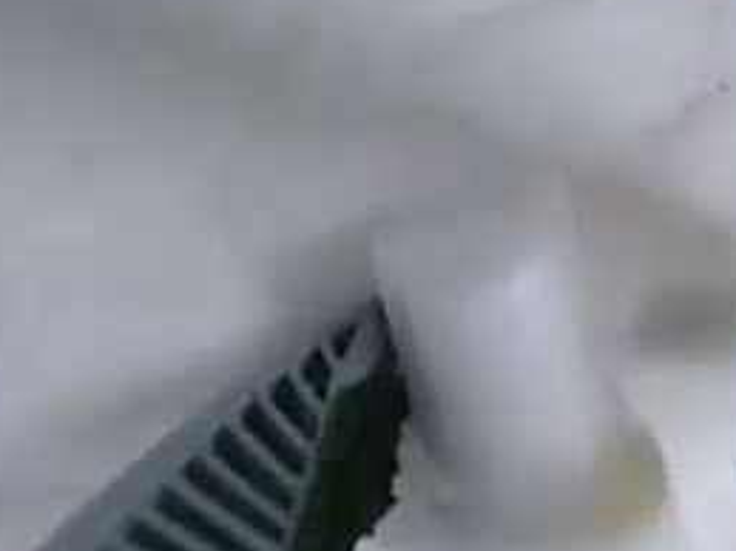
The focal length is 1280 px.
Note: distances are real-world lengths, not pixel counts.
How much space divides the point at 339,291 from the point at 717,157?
43 millimetres

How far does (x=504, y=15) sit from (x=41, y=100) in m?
0.045

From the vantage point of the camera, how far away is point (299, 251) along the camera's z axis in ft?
0.430

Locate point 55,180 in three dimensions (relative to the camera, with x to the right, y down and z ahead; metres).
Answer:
(-0.030, -0.009, 0.126)

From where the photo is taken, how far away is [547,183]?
5.17 inches

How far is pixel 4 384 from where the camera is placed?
13.0 cm

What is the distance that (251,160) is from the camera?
5.06 inches

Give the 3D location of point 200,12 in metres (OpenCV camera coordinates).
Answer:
(-0.016, -0.025, 0.124)

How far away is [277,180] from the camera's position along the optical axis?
0.129 m

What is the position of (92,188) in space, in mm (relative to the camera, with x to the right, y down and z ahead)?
(-26, -9, 127)

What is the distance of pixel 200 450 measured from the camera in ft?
0.356

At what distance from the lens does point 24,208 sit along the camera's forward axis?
12.7 centimetres

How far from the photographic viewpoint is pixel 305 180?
0.130 meters

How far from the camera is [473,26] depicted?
5.01 inches

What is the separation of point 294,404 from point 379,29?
0.038 m
